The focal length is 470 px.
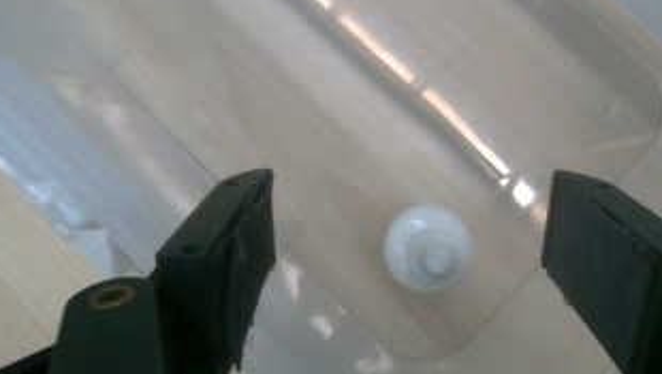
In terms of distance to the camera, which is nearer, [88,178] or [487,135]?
[487,135]

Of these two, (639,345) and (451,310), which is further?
(451,310)

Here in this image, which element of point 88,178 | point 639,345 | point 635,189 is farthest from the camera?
point 88,178

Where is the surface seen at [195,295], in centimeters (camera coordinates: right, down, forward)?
(-2.0, 1.6, 7.0)

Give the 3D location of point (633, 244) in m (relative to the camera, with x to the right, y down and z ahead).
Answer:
(0.049, 0.009, 0.072)

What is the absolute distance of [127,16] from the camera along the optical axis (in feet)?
0.757

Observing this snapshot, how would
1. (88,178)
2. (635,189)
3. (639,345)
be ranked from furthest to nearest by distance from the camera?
(88,178)
(635,189)
(639,345)

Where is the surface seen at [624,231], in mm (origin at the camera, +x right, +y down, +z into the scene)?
(49, 8, 74)

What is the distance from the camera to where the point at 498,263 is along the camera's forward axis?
0.206 metres

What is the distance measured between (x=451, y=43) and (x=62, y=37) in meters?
0.189

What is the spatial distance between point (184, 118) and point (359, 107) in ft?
0.274

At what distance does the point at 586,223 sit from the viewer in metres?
0.086

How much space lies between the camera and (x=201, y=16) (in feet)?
0.741

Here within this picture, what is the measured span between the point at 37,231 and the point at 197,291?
0.663 ft

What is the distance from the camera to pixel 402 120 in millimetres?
213

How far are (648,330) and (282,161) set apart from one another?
0.170m

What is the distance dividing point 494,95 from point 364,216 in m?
0.082

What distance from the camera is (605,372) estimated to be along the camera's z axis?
0.655 ft

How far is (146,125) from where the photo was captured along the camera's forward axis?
0.228m

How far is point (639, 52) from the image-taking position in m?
0.200

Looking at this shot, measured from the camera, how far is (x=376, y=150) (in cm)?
21.4

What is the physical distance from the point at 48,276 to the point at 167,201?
0.220 ft
